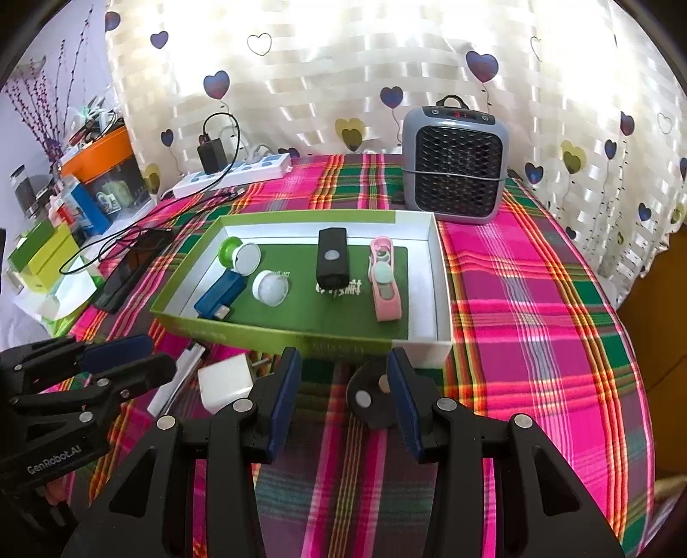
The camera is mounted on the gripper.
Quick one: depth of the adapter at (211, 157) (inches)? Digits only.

17

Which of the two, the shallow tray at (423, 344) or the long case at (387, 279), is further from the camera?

long case

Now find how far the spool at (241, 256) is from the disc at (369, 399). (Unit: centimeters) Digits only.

17

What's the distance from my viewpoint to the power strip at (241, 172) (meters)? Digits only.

0.43

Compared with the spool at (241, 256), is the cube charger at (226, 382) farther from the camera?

No

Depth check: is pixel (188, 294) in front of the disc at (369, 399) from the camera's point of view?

No

